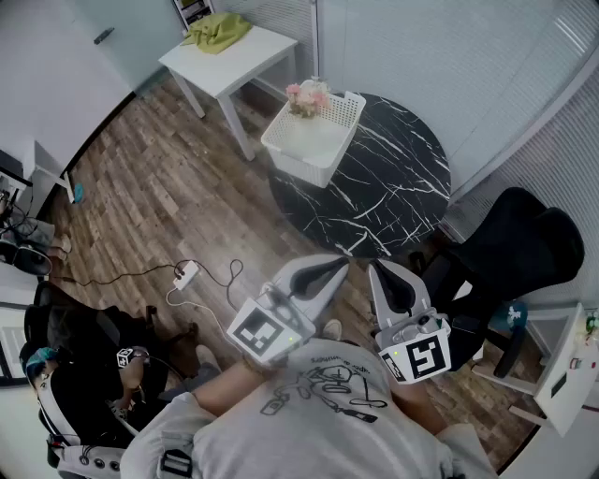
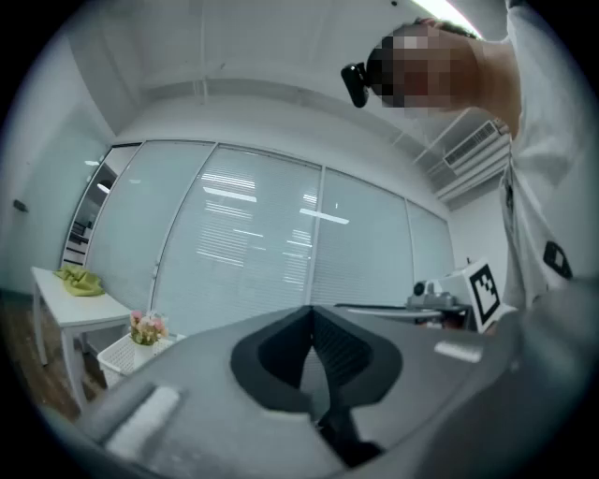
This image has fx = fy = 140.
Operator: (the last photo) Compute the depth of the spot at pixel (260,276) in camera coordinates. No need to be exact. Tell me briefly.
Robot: I'd estimate 0.96 m.
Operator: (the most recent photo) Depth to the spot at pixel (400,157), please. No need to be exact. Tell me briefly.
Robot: 1.74 m from the camera.
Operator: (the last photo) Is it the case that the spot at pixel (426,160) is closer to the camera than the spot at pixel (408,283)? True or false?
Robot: False.
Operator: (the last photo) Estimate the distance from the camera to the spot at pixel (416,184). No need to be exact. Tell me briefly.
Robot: Approximately 1.64 m.
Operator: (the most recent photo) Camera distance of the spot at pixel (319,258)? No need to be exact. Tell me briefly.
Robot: I'd say 1.08 m.
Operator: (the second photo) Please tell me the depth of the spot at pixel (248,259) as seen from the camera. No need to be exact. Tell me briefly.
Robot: 0.97 m.
